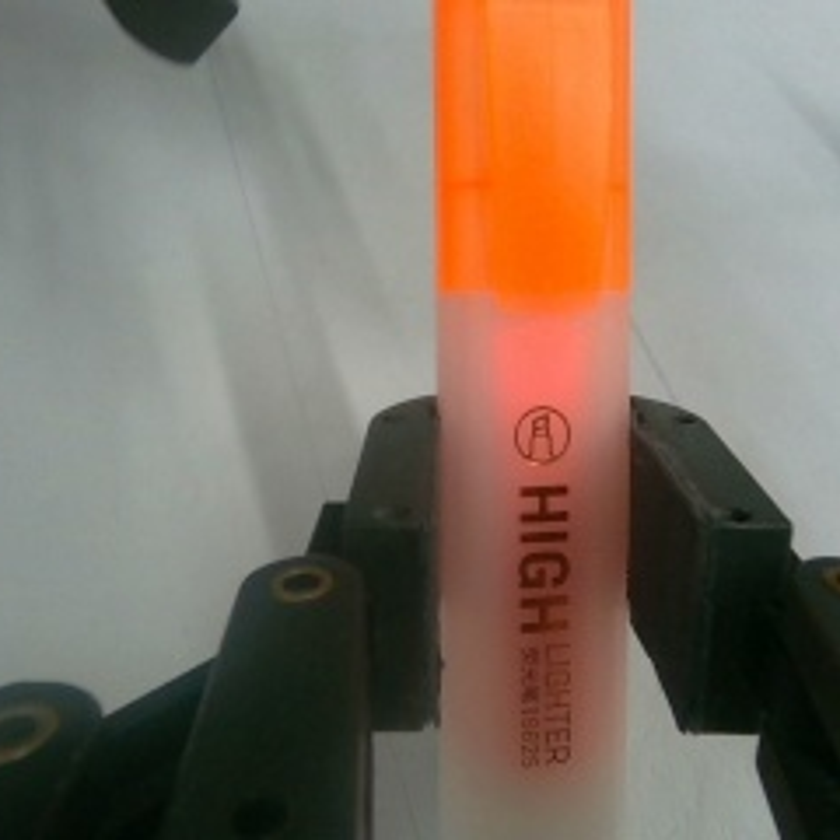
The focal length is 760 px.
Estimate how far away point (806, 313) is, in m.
0.217
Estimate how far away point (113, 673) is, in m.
0.143
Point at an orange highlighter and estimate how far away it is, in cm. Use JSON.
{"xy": [530, 54], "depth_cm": 8.4}
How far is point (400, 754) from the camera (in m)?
0.135
